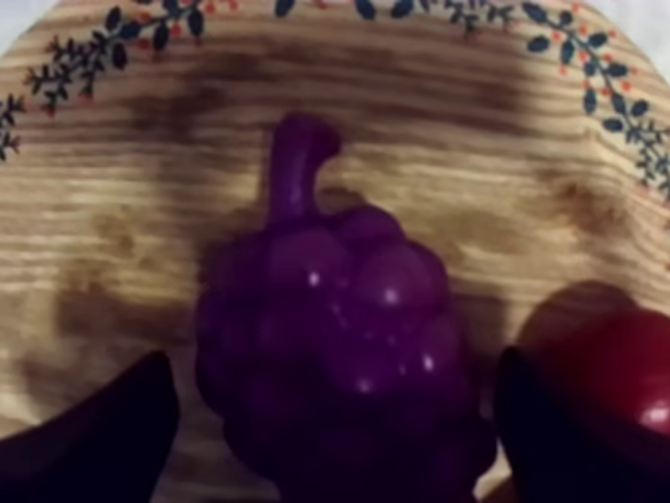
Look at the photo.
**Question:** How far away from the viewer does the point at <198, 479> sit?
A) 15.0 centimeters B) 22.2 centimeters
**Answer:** A

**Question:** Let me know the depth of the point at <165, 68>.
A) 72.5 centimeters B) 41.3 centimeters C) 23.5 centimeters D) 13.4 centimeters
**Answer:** D

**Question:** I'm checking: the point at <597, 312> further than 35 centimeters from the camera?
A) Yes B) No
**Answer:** B

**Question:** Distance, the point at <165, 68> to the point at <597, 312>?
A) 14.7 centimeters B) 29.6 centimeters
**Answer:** A

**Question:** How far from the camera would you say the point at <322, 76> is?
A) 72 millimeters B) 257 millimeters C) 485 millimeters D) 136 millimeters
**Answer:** D

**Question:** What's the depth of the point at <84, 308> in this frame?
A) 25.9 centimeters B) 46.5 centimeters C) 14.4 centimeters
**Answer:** C

